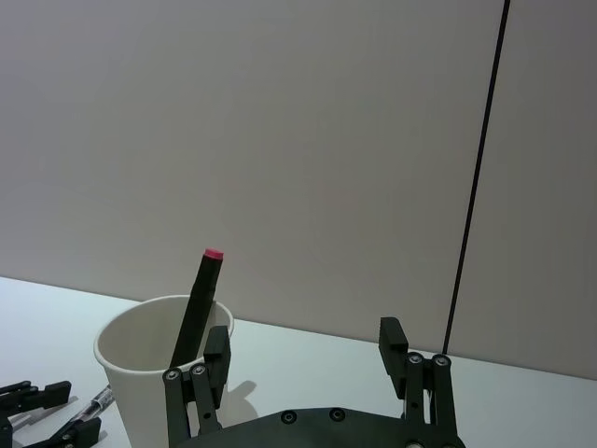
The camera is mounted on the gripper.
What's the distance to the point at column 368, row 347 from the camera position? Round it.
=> 42 centimetres.
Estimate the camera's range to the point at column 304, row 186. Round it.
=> 39 centimetres.
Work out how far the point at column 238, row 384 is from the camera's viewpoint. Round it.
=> 37 centimetres.
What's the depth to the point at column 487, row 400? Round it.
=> 35 centimetres.
